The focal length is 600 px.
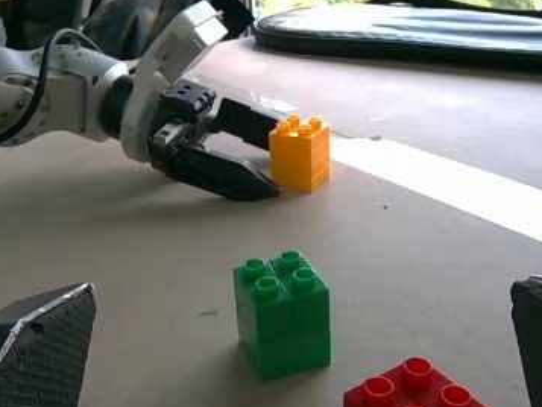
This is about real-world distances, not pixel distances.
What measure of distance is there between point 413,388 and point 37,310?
130 mm

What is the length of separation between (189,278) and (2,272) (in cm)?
10.8

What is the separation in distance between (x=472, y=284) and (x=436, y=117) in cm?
25.4

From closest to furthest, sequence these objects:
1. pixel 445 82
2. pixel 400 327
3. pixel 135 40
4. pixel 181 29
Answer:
pixel 400 327 < pixel 181 29 < pixel 445 82 < pixel 135 40

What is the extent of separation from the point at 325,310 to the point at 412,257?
0.097 metres

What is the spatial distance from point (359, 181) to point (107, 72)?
0.187 metres

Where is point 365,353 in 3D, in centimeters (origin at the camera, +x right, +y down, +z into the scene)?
(3.9, 6.3, 24.9)

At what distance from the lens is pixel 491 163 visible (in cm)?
41.6

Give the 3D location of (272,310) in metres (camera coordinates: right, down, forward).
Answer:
(0.000, 0.041, 0.225)

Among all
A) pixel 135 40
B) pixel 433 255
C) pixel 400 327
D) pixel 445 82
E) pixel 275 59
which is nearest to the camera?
pixel 400 327

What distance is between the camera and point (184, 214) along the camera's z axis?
378 mm

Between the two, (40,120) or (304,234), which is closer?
(304,234)

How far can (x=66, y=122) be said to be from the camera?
41.5 centimetres

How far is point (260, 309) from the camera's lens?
0.223 meters

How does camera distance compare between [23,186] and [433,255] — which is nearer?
[433,255]

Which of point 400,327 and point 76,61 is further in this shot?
point 76,61

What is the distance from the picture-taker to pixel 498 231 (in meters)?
0.331

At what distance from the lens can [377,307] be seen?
0.907 feet

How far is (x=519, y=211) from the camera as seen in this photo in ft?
1.147

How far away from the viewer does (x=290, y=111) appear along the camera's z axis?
1.820 feet

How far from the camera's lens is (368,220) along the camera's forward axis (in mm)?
355

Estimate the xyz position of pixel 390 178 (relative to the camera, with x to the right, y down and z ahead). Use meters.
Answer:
(0.080, -0.016, 0.408)

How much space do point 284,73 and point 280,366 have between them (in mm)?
518
